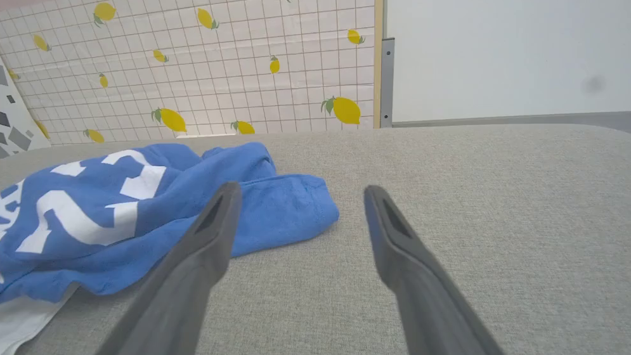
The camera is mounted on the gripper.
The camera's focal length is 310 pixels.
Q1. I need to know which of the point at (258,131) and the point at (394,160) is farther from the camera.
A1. The point at (258,131).

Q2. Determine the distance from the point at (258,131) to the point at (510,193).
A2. 824 mm.

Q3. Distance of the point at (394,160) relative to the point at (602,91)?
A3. 1069 mm.

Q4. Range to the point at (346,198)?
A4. 313 mm.

